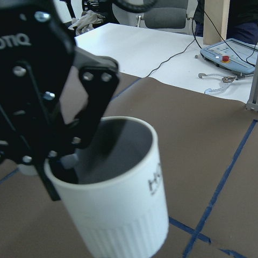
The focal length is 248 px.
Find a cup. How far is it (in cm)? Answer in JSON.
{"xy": [122, 206], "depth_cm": 18.8}
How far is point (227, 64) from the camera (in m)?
1.027
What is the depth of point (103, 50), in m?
1.307
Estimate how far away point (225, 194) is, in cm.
46.2
